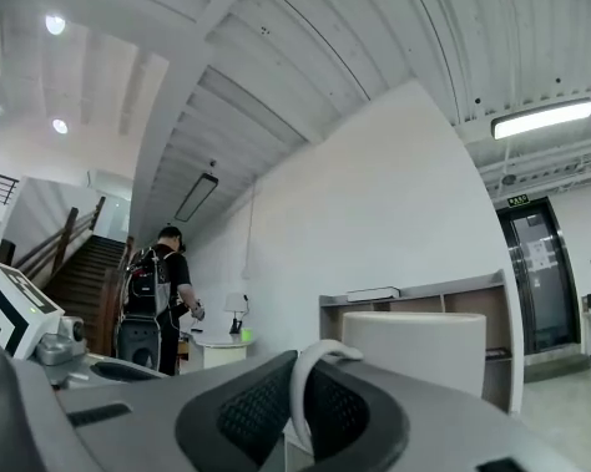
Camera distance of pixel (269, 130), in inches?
Roughly 74.1 in.
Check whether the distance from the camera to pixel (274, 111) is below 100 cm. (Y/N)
N.
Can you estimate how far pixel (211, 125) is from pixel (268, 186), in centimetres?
That's roughly 89.5 cm.
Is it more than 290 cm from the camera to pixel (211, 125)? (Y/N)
N.
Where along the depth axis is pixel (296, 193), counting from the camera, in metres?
The camera is 1.716 m from pixel (296, 193).
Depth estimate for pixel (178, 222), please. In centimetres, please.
Approximately 334.7 cm.
